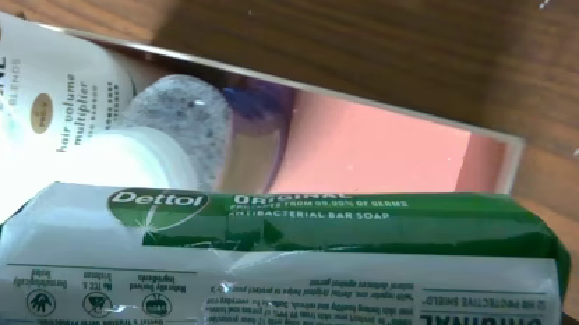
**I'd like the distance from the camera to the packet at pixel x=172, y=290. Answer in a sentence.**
The depth of the packet at pixel x=172, y=290 is 6.7cm.

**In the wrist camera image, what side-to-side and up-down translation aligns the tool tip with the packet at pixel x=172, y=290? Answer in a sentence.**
In the wrist camera view, aligning the jaws with the packet at pixel x=172, y=290 takes a move of 1.3cm to the left and 2.3cm up.

